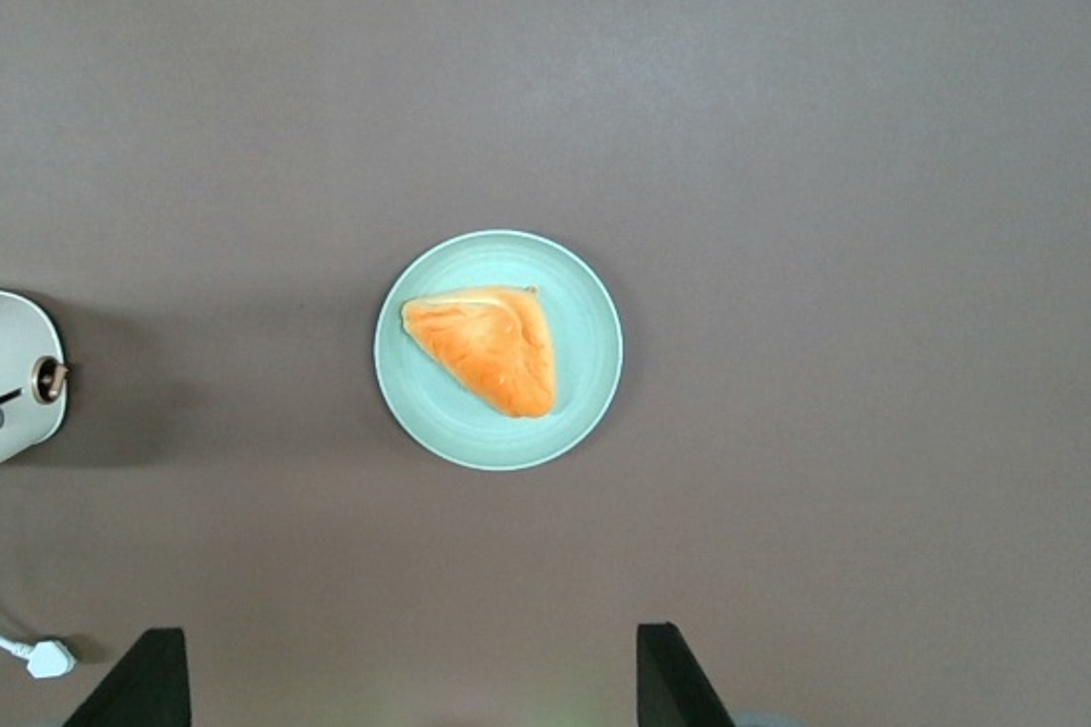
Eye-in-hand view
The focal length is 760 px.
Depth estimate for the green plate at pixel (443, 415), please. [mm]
It's roughly 639 mm from the lens.

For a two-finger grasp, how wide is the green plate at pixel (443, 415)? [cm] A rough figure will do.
20 cm

